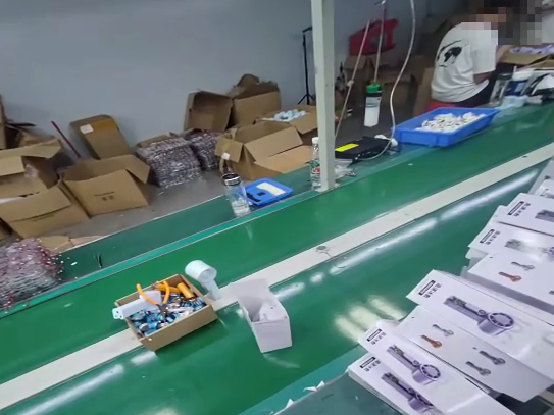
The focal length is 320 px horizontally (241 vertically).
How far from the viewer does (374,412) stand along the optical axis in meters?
0.50

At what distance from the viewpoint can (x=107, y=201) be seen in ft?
9.07

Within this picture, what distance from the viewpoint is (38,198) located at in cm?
254.6

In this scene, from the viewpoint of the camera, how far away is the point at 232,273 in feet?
4.64

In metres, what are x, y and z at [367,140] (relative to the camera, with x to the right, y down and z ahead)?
(0.431, -0.401, 1.736)

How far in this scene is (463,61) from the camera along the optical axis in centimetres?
292.1

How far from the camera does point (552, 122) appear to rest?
2194 mm

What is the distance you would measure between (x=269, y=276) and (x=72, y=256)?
0.73 meters

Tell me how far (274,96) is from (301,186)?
3426mm

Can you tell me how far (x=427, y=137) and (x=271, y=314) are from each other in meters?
1.56

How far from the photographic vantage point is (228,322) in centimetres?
78.8

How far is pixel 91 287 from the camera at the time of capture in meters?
1.04

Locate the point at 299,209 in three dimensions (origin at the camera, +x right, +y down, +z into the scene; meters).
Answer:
(0.094, 0.018, 1.446)

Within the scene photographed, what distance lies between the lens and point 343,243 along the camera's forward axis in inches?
39.98

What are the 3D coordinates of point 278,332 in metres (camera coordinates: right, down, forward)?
(0.004, 0.328, 0.583)
